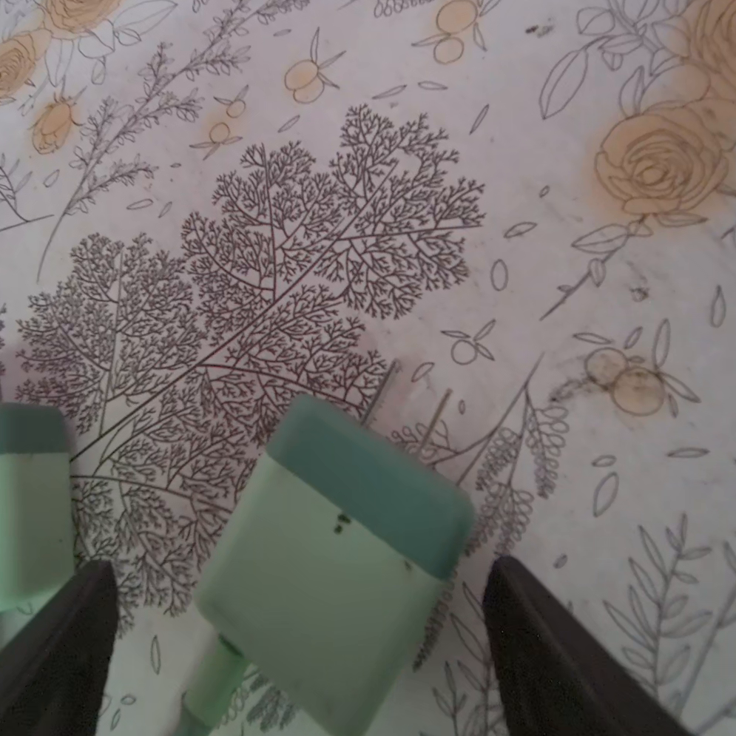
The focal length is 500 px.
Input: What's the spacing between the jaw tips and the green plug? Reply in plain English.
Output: About 0.008 m straight-line.
